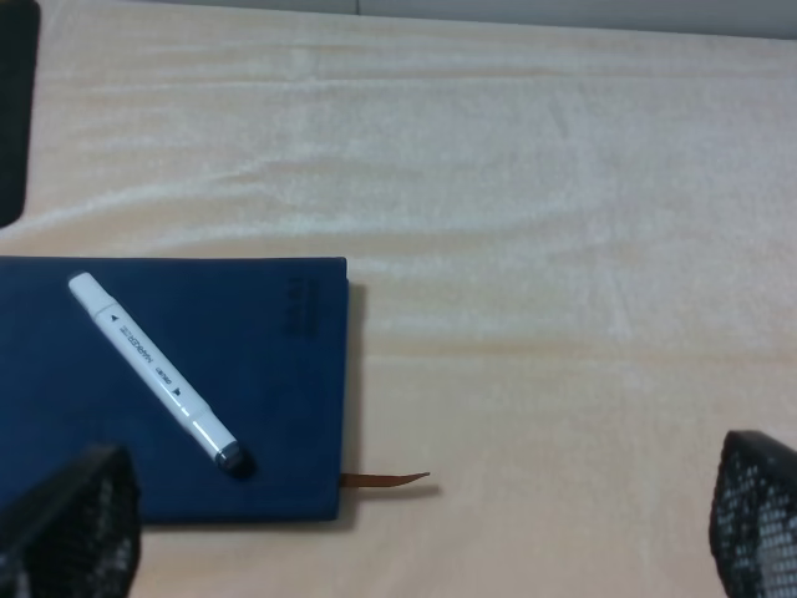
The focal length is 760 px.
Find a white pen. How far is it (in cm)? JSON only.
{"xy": [133, 345], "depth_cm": 39.2}
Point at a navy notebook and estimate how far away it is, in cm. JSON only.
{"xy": [253, 329], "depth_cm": 41.6}
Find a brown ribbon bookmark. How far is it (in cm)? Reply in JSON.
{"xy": [350, 480], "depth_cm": 37.2}
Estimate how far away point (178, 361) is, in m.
0.403
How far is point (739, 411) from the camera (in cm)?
40.8
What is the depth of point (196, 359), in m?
0.404
